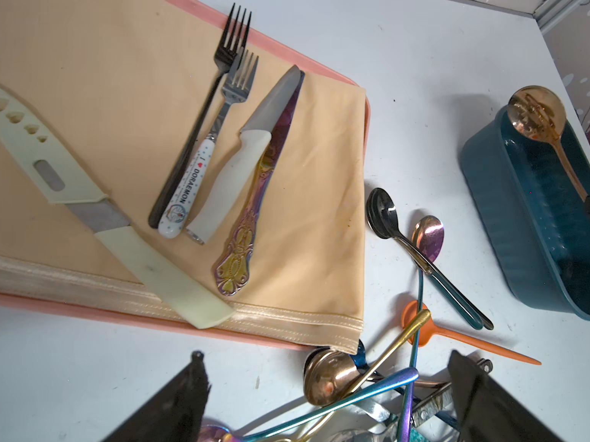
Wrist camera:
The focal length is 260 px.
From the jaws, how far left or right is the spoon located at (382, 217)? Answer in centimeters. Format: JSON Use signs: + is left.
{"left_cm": -6}
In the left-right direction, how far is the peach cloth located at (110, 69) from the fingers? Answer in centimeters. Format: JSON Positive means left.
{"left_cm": 18}
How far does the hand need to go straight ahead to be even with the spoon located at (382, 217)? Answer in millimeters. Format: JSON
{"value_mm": 178}
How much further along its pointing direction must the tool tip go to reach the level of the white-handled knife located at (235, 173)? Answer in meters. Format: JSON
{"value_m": 0.15}
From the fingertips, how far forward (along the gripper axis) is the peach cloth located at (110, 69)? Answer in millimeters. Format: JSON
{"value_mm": 180}
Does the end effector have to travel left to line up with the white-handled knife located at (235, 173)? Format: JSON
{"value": true}
